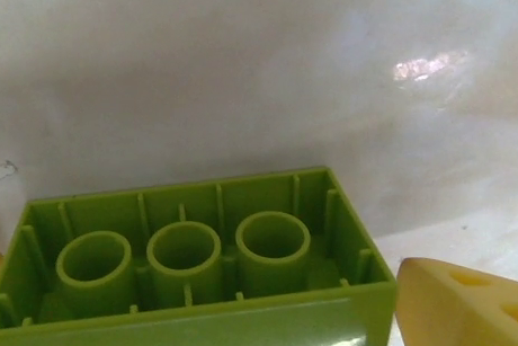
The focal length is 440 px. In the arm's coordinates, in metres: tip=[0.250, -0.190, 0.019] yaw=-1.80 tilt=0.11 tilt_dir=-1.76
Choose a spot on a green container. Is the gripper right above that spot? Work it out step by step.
Green container: at (249, 276)
Where the gripper would land: (202, 278)
Error right in the image ≈ 0.007 m
Error up in the image ≈ 0.012 m
Image right, in the arm's axes = (cos(yaw), sin(yaw)) = (cos(-1.80), sin(-1.80)) = (-0.227, -0.974)
Image up, in the arm's axes = (-sin(yaw), cos(yaw)) = (0.974, -0.227)
Move = error right × image right + error up × image up = 0.007 × (-0.227, -0.974) + 0.012 × (0.974, -0.227) = (0.010, -0.010) m
Target = tip + move = (0.250, -0.190) + (0.010, -0.010) = (0.260, -0.200) m
Length of the move = √(0.010² + (-0.010)²) = 0.014 m
Lined up (within 0.02 m)? 0.014 < 0.02, so yes
